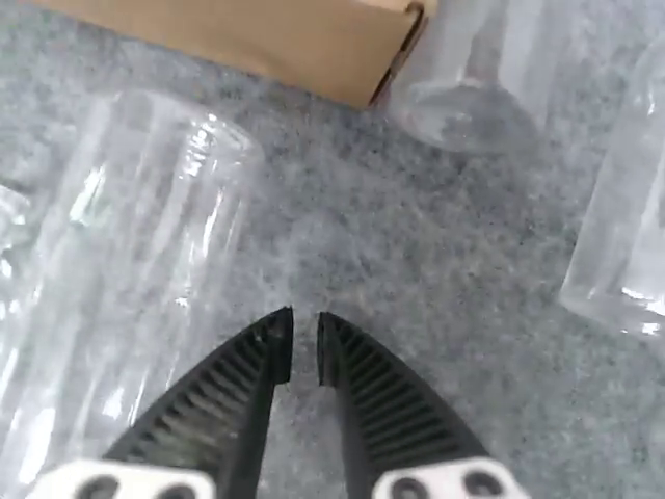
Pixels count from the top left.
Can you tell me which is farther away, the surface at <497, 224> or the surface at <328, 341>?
the surface at <497, 224>
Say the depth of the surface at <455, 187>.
16 centimetres
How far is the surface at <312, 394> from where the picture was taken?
14 centimetres
